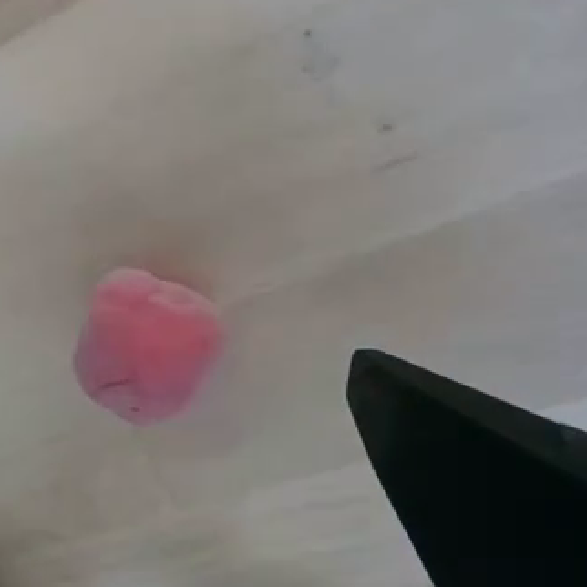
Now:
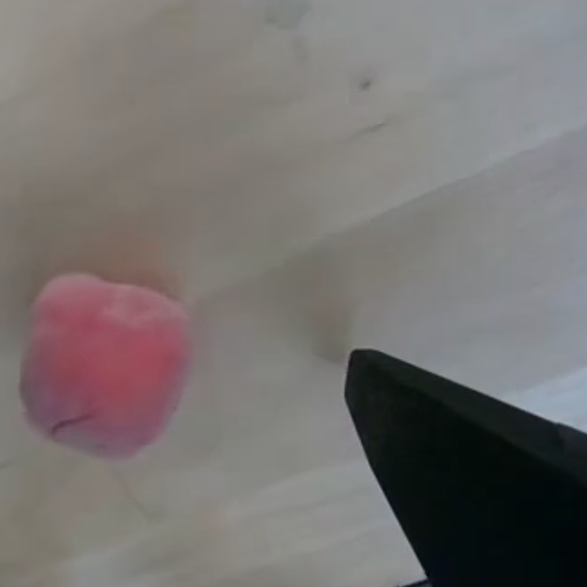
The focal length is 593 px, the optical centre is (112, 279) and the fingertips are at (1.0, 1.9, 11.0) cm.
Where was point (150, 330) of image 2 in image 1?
[189, 317]
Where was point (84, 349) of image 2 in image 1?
[132, 324]
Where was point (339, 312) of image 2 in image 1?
[357, 325]
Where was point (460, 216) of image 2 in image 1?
[474, 245]
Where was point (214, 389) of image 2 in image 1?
[240, 384]
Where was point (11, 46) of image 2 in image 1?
[98, 80]
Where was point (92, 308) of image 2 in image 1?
[142, 293]
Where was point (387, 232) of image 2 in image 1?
[404, 255]
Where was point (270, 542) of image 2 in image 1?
[284, 539]
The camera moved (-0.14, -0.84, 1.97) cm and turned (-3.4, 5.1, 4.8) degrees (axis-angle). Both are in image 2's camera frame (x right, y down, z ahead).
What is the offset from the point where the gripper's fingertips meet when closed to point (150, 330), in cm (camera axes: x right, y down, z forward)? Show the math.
Same point in image 1: (189, 317)
Lens distortion: small
Corrected for the turn = (189, 317) rotated by (3.4, -5.1, -4.8) degrees = (137, 277)
Parallax in y = 277 − 330 = -53 px
Pixels from centre = 277 − 279 = -2 px
Depth = (focal length × move down − pixels from centre × move ahead) ÷ parallax = (593 × (-0.84) − (-2) × 1.97) ÷ (-53) = (-498.12 − (-3.94)) ÷ (-53) = -494.18 ÷ (-53) = 9.3 cm
Right of the camera = (x − centre x) × depth ÷ focal length = (150 − 112) × 9.3 ÷ 593 = 0.6 cm
Down from the camera = (y − centre y) × depth ÷ focal length = (330 − 279) × 9.3 ÷ 593 = 0.8 cm
Offset = (right, down, depth) − fingertips = (0.6, 0.8, 9.3) − (1.0, 1.9, 11.0) = (-0.4, -1.1, -1.7) cm
Would closing now pinch that exact spot? maybe
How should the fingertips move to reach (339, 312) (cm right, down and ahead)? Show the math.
Same point in image 1: (357, 325)
Lens distortion: small
Corrected for the turn = (357, 325) rotated by (3.4, -5.1, -4.8) degrees = (298, 271)
Parallax in x = 298 − 339 = -41 px
Pixels from centre = 298 − 112 = 186 px
Depth = (focal length × move right − pixels from centre × move ahead) ÷ parallax = (593 × (-0.14) − 186 × 1.97) ÷ (-41) = (-83.02 − 366.42) ÷ (-41) = -449.44 ÷ (-41) = 11.0 cm
Right of the camera = (x − centre x) × depth ÷ focal length = (339 − 112) × 11.0 ÷ 593 = 4.2 cm
Down from the camera = (y − centre y) × depth ÷ focal length = (312 − 279) × 11.0 ÷ 593 = 0.6 cm
Offset = (right, down, depth) − fingertips = (4.2, 0.6, 11.0) − (1.0, 1.9, 11.0) = (3.2, -1.3, 0.0) cm
Would closing now pinch that exact spot? maybe
